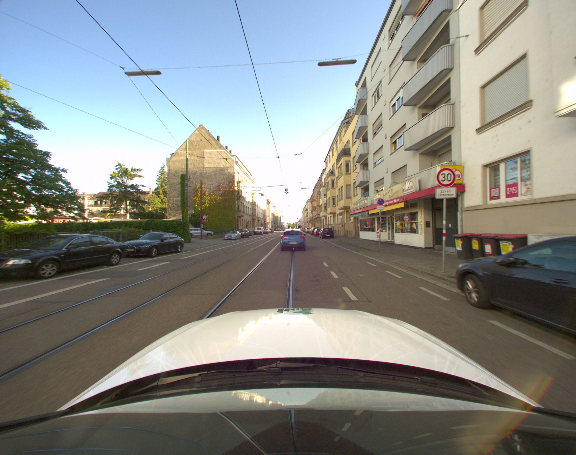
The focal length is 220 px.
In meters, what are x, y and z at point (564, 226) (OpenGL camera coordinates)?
(7.63, 0.00, -6.04)

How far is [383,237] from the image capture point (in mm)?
19588

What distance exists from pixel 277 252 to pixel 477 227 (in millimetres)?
10105

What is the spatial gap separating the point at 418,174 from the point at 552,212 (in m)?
6.08

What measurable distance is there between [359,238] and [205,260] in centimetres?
1862

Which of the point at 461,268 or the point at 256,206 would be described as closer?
the point at 461,268

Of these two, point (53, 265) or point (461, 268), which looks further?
point (53, 265)

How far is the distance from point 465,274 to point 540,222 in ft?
15.3

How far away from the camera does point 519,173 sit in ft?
24.5

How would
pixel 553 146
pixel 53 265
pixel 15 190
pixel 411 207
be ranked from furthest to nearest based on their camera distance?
pixel 411 207
pixel 15 190
pixel 53 265
pixel 553 146

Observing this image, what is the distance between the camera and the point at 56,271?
7.55 meters

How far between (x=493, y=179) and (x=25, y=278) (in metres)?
17.8

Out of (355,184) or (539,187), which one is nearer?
(539,187)

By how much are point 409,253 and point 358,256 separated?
2.71 m

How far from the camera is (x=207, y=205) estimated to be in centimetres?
4580

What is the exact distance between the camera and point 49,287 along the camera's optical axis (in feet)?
20.7

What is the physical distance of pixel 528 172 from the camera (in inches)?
275

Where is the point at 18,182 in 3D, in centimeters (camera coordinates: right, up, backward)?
(-1345, 215, -1061)

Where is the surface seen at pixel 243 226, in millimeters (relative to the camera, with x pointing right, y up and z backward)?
(-11827, 40, -52652)

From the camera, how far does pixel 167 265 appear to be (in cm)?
981

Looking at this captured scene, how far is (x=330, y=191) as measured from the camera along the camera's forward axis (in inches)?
1536

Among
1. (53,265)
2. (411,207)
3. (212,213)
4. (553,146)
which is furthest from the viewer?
(212,213)

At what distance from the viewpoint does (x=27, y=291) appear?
5.91 meters
